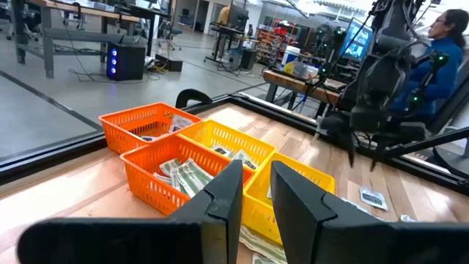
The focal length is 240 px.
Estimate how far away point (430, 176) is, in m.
0.581
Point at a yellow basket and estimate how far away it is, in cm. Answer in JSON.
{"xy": [258, 209], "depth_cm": 29.8}
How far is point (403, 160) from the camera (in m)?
0.629
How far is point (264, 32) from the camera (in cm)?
391.3
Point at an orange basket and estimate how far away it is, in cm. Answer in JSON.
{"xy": [145, 120], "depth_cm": 48.0}
